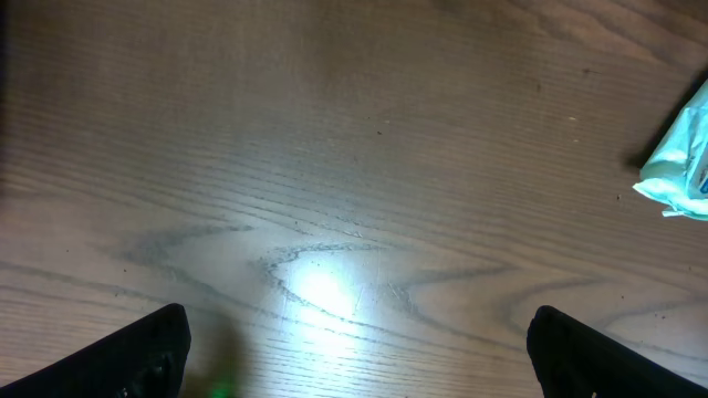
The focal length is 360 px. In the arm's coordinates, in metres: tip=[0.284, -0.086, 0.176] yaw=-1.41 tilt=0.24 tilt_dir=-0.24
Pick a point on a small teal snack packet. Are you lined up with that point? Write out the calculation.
Small teal snack packet: pixel (675, 170)
Where the gripper would land: (333, 188)
Gap right in the image ≈ 0.251 m
Gap up in the image ≈ 0.017 m
Image right, in the arm's axes = (cos(yaw), sin(yaw)) = (cos(-1.41), sin(-1.41)) = (0.160, -0.987)
Image up, in the arm's axes = (-sin(yaw), cos(yaw)) = (0.987, 0.160)
Move = gap right · image right + gap up · image up = 0.251 · (0.160, -0.987) + 0.017 · (0.987, 0.160) = (0.057, -0.245) m
New position = tip + move = (0.284, -0.086) + (0.057, -0.245) = (0.341, -0.331) m
Distance to move = √(0.057² + (-0.245)²) = 0.252 m
Lined up (within 0.02 m)? 0.252 ≥ 0.02, so no
